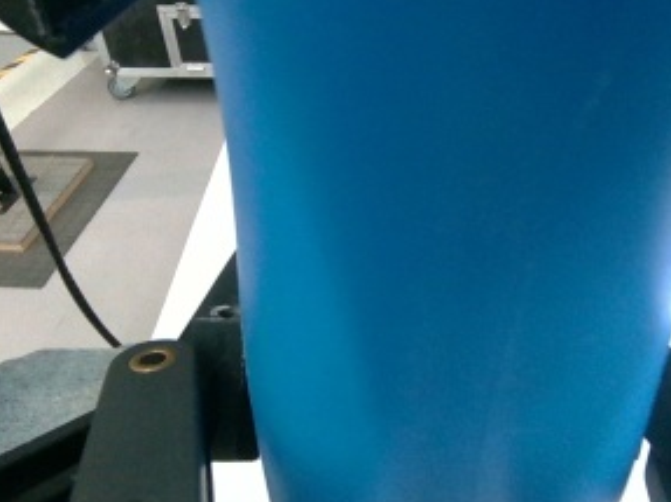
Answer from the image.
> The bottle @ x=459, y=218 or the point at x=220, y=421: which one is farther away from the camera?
The point at x=220, y=421
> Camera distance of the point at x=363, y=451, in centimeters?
About 6.1 cm
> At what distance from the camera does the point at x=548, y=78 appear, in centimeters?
About 3.7 cm
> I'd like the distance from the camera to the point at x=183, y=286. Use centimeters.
About 28.9 cm
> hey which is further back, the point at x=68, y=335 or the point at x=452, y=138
The point at x=68, y=335
